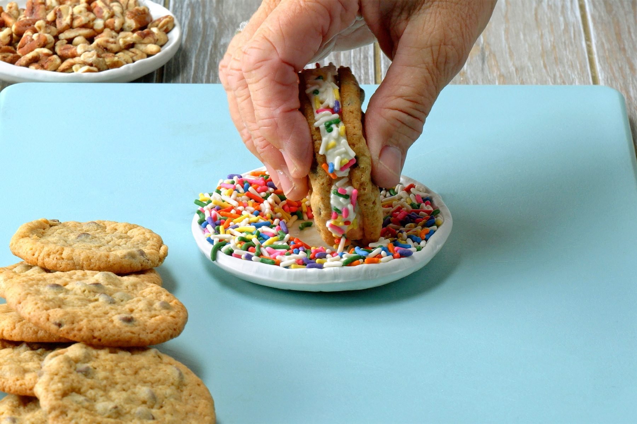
Q1. Camera distance of the shallow white dish of sprinkles in inches? Spell it out.
A1. twenty inches

Q2. Distance of the golden brown cookie located at (356, 145) from the lens in inches? Spell it out.
A2. twenty inches

Q3. In three-dimensional space, how far apart are the point at (260, 246) and the chocolate chip cookie located at (89, 245) in inches? Spell it out.
A3. three inches

Q4. Of the point at (472, 95) and the point at (573, 356), which one is farther from the camera?
A4. the point at (472, 95)

Q5. What's the distance to the point at (592, 358) from the camera position in inches? Spell it out.
A5. twenty inches

Q6. Let me know the depth of the chocolate chip cookie located at (89, 245). Measure in inches. Spell it out.
A6. twenty-one inches

